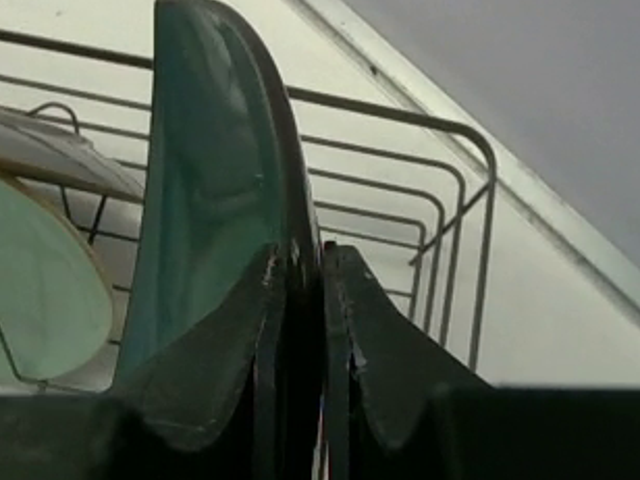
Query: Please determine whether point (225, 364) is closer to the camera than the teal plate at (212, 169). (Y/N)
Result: Y
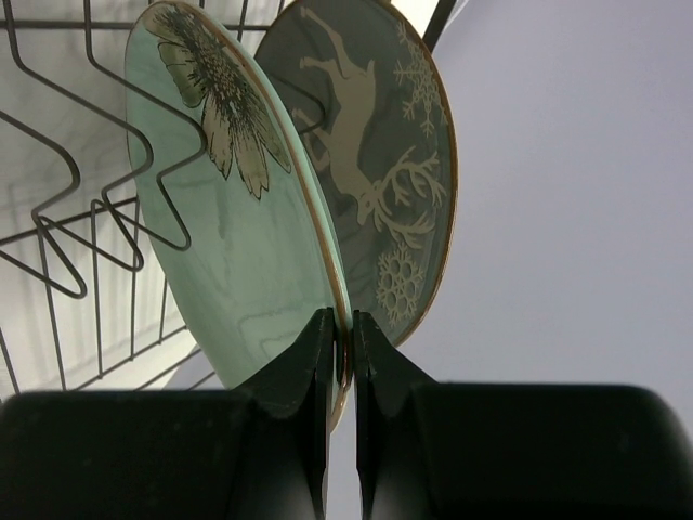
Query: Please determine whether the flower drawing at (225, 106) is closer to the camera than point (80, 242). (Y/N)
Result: Y
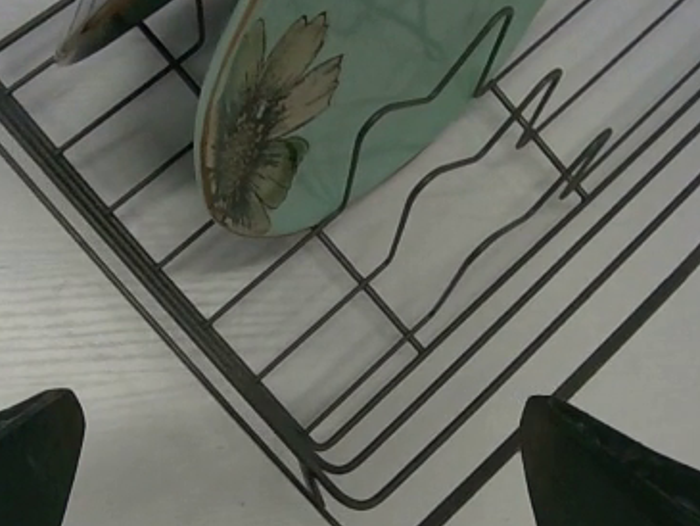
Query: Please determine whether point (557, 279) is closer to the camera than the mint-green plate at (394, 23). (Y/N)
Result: N
